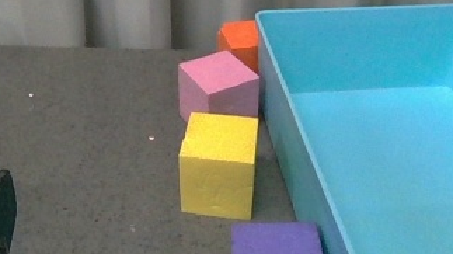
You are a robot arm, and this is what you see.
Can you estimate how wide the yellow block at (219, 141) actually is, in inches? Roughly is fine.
Roughly 2 in.
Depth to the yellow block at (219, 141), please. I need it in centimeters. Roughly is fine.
Roughly 45 cm.
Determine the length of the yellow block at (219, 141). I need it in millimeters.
Roughly 83 mm.
